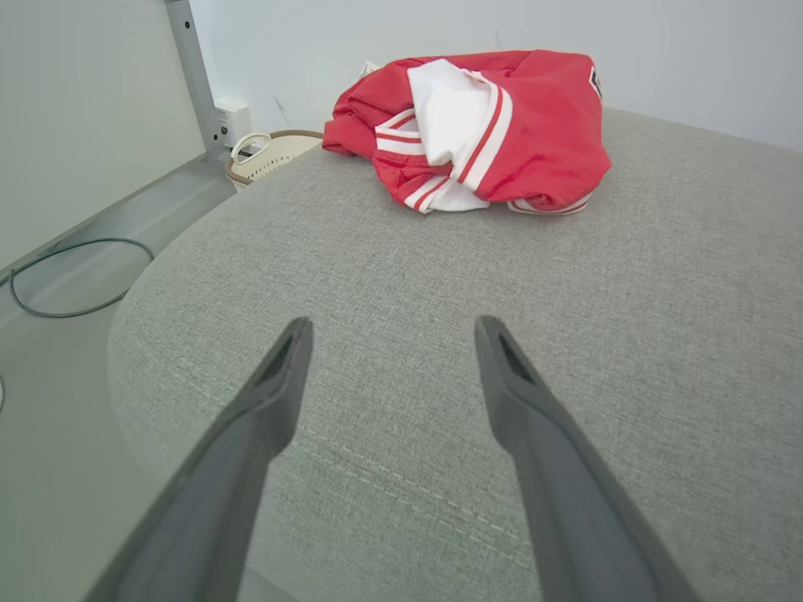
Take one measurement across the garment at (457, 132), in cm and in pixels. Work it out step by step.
Actual size ≈ 18.8 cm
Edge pixels: (324, 132), (600, 132)
Apparent size = 600 - 324 = 276 px
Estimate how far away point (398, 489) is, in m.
0.158
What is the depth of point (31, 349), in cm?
56.8
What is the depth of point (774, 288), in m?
0.197
